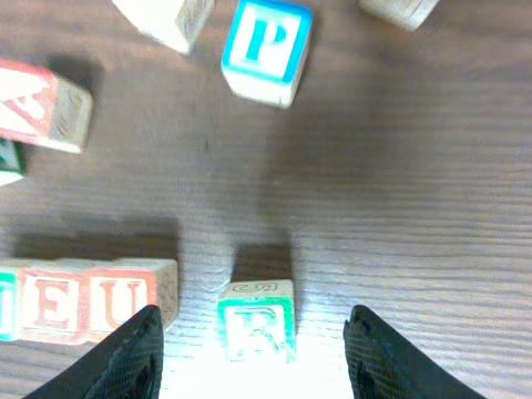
**Question:** Figure out the three-component gripper-frame offset to the white cube at (171, 20). Give it in cm.
**Answer:** 3.2 to the left, then 7.4 up, then 9.2 forward

